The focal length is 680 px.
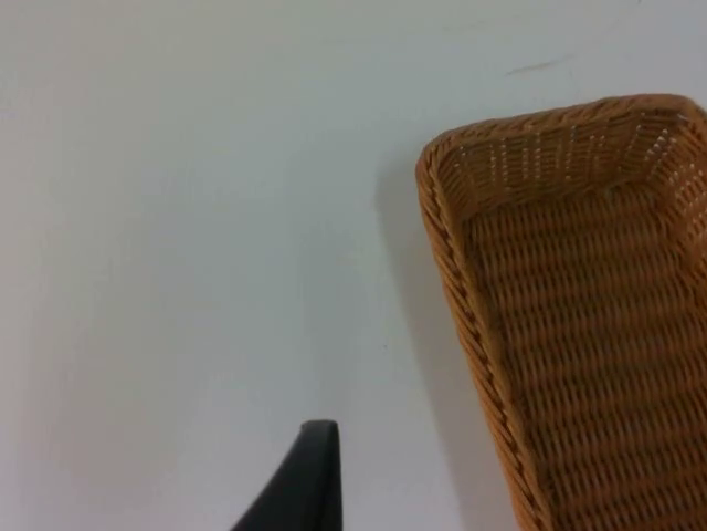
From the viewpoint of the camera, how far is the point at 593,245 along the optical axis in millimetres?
463

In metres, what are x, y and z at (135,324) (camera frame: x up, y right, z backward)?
(-0.031, -0.146, -0.447)

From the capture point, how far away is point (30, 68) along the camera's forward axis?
1.778 ft

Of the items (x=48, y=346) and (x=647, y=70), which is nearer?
(x=48, y=346)

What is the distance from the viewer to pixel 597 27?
56.0 cm

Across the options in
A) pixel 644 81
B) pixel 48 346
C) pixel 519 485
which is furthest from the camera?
pixel 644 81

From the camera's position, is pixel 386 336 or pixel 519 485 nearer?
pixel 519 485

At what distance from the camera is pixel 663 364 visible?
429 mm

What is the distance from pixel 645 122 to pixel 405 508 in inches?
11.41

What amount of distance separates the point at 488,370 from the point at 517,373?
63 millimetres

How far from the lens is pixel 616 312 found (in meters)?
0.442

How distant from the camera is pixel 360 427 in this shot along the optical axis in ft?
1.370

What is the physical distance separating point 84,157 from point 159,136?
0.056m

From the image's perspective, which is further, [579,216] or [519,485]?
[579,216]

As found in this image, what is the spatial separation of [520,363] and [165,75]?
350 mm

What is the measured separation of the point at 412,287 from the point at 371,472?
0.125 m

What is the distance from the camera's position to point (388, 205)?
48.7cm

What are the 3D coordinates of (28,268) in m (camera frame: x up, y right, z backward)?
(0.006, -0.224, -0.466)

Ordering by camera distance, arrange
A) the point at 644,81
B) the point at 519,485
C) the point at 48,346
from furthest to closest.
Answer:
the point at 644,81 > the point at 48,346 > the point at 519,485

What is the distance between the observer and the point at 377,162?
1.650 ft

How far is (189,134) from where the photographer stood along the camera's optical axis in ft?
1.685

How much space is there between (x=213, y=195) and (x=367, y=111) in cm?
13.5

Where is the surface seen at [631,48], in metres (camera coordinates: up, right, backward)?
(0.184, 0.220, -0.550)
